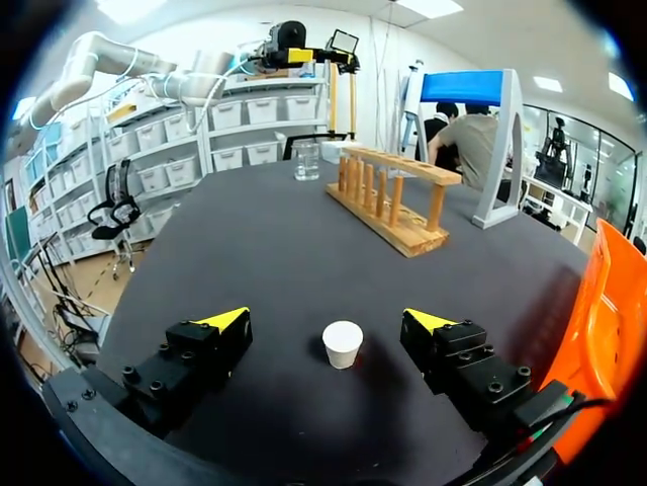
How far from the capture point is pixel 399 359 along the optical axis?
11.2 centimetres

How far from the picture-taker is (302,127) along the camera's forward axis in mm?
2101

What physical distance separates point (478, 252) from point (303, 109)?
6.366ft

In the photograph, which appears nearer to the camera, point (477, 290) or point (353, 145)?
point (477, 290)

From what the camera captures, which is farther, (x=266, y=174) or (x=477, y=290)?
(x=266, y=174)

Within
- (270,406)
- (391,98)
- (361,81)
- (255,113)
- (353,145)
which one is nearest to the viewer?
(270,406)

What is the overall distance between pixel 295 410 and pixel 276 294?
3.87 inches

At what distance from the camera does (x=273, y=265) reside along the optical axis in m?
0.204

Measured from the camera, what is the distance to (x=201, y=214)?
33.2 centimetres

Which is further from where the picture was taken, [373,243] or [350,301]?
[373,243]

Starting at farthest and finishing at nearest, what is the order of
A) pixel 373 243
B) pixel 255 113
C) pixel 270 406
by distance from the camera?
pixel 255 113
pixel 373 243
pixel 270 406

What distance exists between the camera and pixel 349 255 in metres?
0.216

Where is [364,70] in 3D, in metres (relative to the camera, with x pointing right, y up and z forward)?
(0.465, 2.119, 2.089)

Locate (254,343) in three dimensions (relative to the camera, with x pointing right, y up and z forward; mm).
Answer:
(-50, -72, 126)

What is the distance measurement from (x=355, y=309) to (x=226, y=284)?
117 millimetres

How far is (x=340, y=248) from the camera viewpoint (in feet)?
0.751

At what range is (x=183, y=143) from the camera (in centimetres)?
144.6

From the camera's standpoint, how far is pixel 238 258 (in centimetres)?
21.4

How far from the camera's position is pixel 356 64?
160.1cm

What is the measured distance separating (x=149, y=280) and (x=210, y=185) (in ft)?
1.346

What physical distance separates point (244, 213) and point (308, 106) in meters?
1.786

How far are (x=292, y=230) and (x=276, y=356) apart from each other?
6.85 inches

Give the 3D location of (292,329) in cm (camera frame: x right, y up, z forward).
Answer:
(-2.5, -6.4, 13.8)
